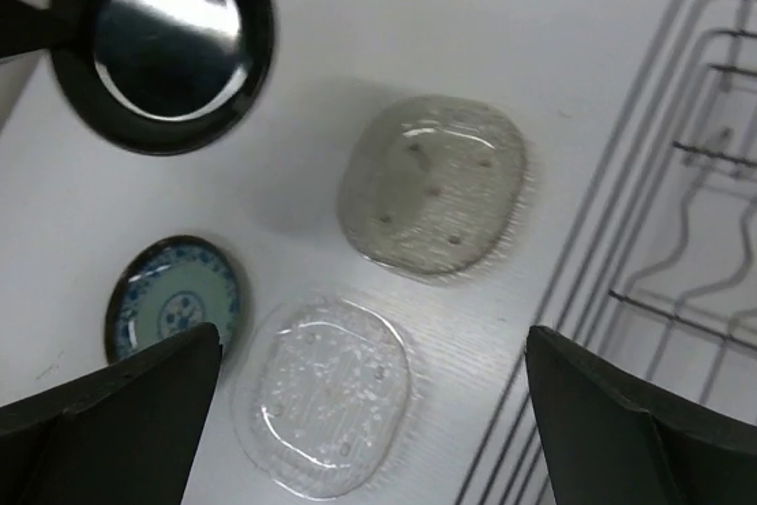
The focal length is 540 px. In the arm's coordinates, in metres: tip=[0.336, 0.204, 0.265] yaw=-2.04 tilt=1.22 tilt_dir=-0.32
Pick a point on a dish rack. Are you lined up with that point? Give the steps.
Dish rack: pixel (684, 281)
Spot straight below the gripper: (515, 401)
Gap right in the picture ≈ 0.113 m
Gap up in the picture ≈ 0.073 m
Picture right, in the arm's axes = (cos(yaw), sin(yaw)) = (cos(-2.04), sin(-2.04)) = (-0.452, -0.892)
Picture up, in the arm's axes = (-sin(yaw), cos(yaw)) = (0.892, -0.452)
Move = gap right × picture right + gap up × picture up = 0.113 × (-0.452, -0.892) + 0.073 × (0.892, -0.452) = (0.014, -0.134) m
New position = tip + move = (0.336, 0.204) + (0.014, -0.134) = (0.350, 0.070) m
Length of the move = √(0.014² + (-0.134)²) = 0.135 m
Lined up (within 0.02 m)? 0.135 ≥ 0.02, so no
